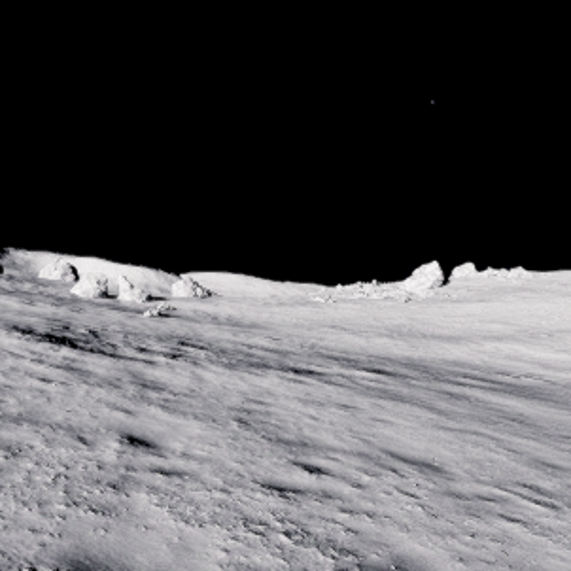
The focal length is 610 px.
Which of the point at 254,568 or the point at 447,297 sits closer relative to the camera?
the point at 254,568

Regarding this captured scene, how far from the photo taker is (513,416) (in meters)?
14.2

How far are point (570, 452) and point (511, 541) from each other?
5.54 meters

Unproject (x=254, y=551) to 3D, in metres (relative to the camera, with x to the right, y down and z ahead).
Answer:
(-0.28, 2.34, 5.07)

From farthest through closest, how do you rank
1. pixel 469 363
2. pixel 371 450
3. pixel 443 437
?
pixel 469 363, pixel 443 437, pixel 371 450

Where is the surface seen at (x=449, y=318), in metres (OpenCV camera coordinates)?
(11.38, 2.58, 42.80)

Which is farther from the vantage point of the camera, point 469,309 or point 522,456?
point 469,309

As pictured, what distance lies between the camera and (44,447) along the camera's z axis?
7.08 meters

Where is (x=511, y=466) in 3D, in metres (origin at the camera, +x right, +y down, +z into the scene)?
(3.56, 2.90, 9.47)

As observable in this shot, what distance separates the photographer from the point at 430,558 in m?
5.49

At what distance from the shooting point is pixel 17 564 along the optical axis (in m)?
4.23

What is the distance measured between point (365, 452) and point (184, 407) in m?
3.34

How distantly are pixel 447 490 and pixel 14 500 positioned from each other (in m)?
5.23

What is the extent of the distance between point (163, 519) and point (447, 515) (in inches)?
130

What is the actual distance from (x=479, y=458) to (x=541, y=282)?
162 ft

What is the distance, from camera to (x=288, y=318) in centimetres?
4326

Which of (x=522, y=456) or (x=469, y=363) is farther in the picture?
(x=469, y=363)

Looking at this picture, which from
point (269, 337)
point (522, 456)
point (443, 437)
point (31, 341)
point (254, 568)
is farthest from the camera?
point (269, 337)

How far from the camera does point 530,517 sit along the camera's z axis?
7142 mm

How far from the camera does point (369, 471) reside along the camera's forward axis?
8.07 meters

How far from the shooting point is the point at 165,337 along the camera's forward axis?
2313cm

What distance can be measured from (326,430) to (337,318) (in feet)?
109

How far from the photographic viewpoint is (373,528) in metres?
6.04
